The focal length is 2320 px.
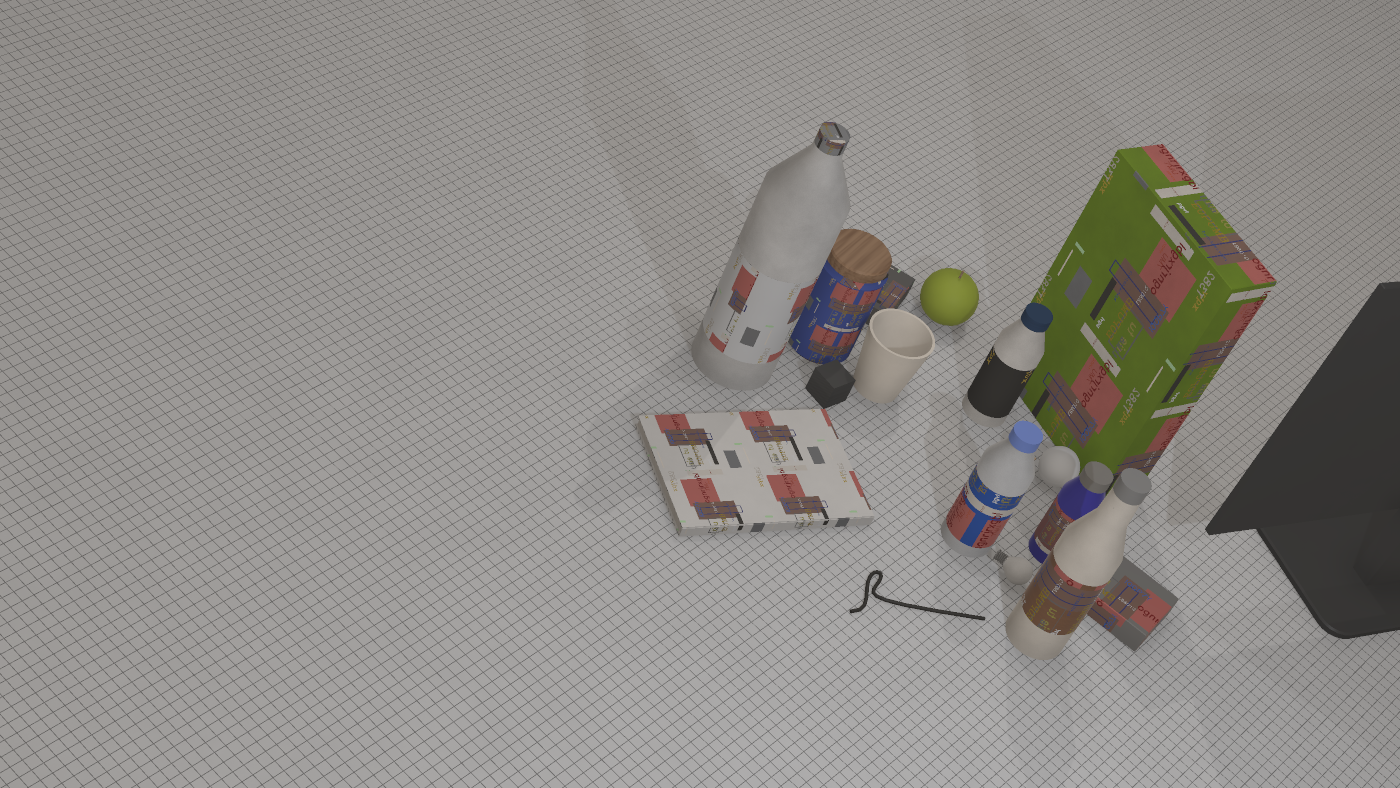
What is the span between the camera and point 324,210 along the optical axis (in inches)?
92.27

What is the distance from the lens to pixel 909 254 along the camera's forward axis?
258.7cm

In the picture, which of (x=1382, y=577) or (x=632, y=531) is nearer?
(x=632, y=531)

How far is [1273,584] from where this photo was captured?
7.865ft

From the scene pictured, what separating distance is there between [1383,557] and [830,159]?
0.739 meters

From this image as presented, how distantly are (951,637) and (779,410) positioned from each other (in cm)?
29.5

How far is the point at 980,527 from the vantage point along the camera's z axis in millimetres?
2256

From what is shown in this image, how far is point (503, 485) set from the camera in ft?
7.093

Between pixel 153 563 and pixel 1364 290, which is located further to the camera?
pixel 1364 290

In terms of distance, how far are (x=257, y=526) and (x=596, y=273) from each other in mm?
521

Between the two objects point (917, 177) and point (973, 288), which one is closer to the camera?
point (973, 288)

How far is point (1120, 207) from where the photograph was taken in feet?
7.550

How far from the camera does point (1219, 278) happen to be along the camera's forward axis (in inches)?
86.65

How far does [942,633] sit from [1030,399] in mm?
361

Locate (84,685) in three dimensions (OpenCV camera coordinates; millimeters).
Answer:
(-498, 236, 1873)

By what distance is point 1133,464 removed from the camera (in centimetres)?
237.8

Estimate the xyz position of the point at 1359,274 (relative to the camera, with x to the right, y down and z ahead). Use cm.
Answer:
(80.7, -14.6, 283.3)
